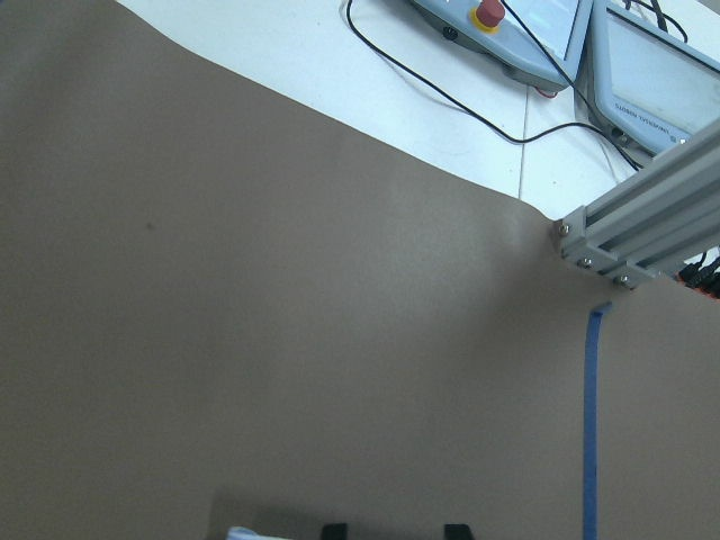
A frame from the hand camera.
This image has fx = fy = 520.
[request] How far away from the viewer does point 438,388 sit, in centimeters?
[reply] Relative to the camera, point 438,388 sits at a depth of 28.6 centimeters.
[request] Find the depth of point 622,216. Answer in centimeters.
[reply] Point 622,216 sits 31.0 centimeters from the camera.
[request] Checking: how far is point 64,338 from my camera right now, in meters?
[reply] Point 64,338 sits 0.226 meters from the camera.
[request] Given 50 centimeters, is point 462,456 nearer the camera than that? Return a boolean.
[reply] true
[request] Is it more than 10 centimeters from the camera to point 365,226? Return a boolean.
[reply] true
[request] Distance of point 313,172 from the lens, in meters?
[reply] Point 313,172 is at a depth of 0.310 meters.
